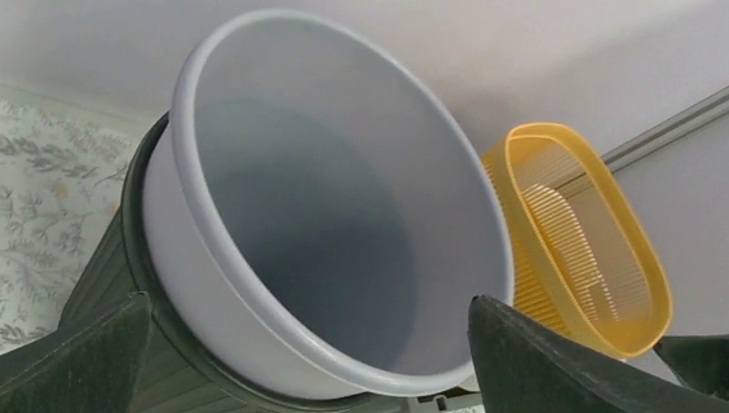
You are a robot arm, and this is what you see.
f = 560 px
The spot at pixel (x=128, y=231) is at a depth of 296 mm.
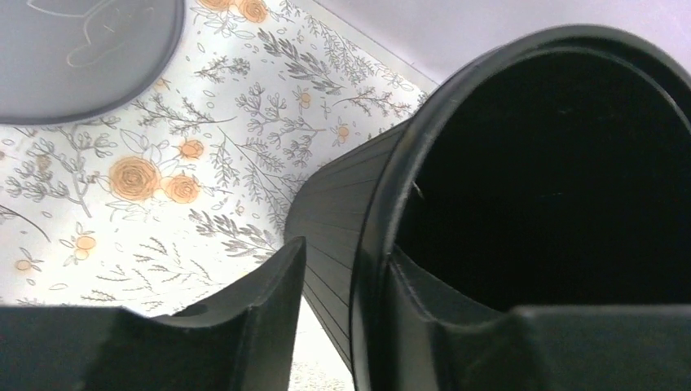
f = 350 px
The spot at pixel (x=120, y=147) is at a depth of 305 mm.
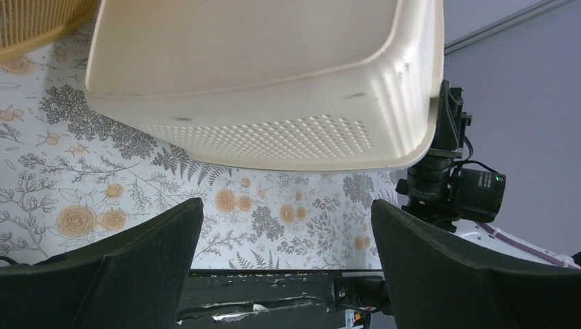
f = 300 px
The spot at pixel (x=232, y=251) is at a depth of 505 mm.
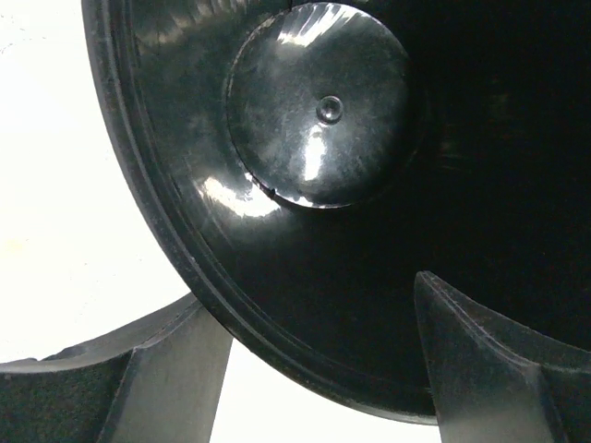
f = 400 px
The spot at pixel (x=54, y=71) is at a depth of 334 mm.
